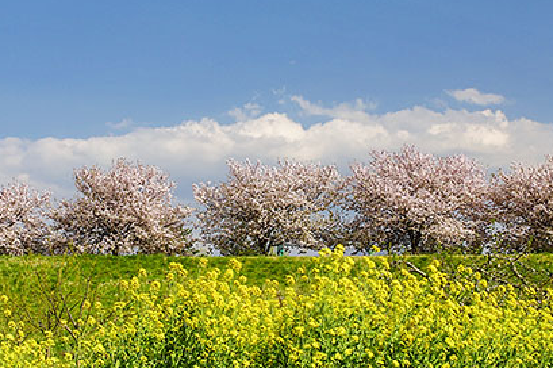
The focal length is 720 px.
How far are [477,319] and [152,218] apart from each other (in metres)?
26.4

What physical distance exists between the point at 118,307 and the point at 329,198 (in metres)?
27.5

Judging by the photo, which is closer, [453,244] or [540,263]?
[540,263]

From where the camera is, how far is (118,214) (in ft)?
104

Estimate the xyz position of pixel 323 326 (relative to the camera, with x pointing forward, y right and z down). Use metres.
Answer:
(5.99, 0.40, 1.20)

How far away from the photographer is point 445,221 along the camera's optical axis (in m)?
30.8

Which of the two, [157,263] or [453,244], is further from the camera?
[453,244]

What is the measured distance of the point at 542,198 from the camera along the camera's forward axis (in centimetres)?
3026

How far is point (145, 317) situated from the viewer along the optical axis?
6.32 metres

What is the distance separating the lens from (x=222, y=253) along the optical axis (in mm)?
32141

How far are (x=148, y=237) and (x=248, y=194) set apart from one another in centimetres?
486

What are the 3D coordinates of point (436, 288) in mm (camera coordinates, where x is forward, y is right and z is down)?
(6868, 1537, 1012)

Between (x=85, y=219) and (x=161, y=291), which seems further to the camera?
(x=85, y=219)

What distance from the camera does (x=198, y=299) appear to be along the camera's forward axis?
6.15 meters

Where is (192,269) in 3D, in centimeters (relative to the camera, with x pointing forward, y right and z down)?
(1750, -205, 211)

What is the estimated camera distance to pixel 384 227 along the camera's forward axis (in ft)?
104

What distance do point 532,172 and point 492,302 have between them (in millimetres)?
24636

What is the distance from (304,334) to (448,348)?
4.26 ft

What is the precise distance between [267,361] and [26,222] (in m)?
29.9

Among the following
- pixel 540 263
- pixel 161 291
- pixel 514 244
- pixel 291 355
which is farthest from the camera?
pixel 514 244

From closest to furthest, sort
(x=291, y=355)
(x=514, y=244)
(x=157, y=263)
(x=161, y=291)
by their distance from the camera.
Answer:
(x=291, y=355)
(x=161, y=291)
(x=157, y=263)
(x=514, y=244)

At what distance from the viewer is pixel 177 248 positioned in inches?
1294

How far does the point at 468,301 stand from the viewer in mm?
10885
